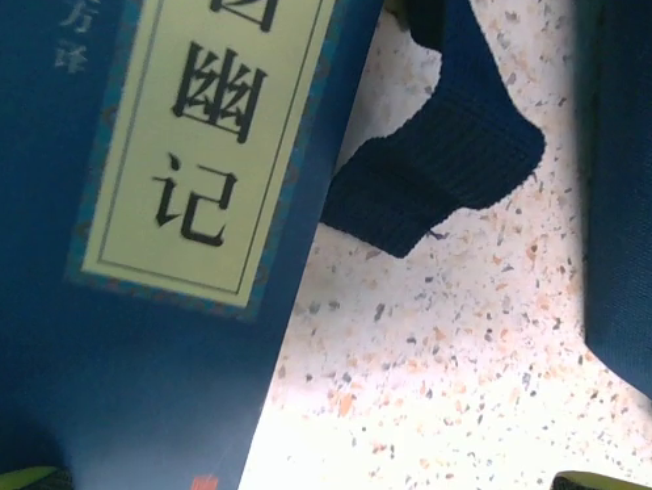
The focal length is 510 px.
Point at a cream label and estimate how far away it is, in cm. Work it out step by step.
Position in the image: (209, 138)
Edges: (117, 110), (290, 152)
Span in the image = √((290 − 117)² + (152 − 110)²) = 178 px
Real span ≈ 3.0 cm
Distance from the camera = focal length × real span ÷ span in the image = 510 × 3.0 ÷ 178 = 8.6 cm
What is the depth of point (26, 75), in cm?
7.8
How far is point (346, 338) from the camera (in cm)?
12.2
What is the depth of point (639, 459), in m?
0.18
